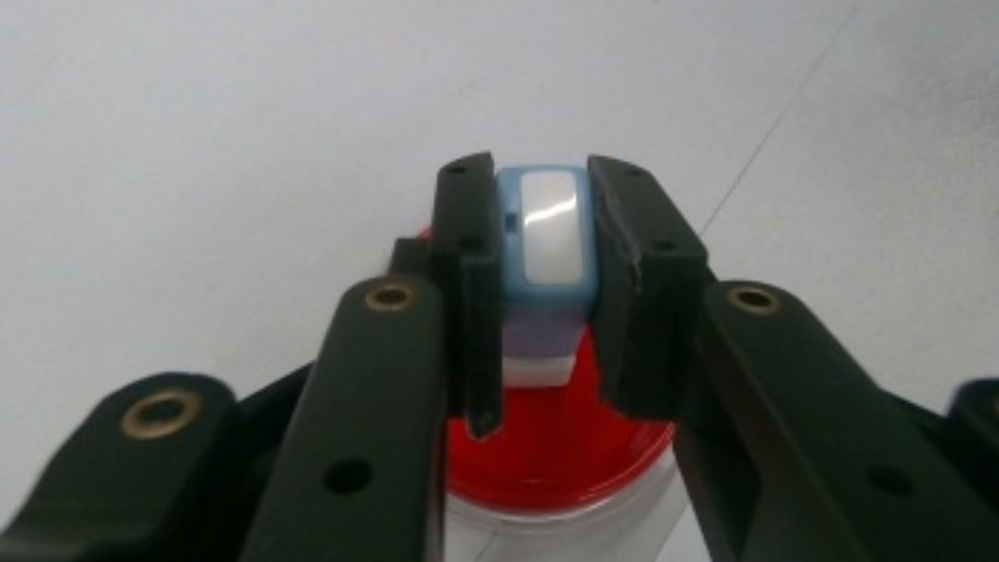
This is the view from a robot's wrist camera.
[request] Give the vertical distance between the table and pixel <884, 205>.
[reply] 0.0cm.
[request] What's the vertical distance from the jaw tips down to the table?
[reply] 5.3cm.
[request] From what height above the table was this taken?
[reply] 14.4cm.
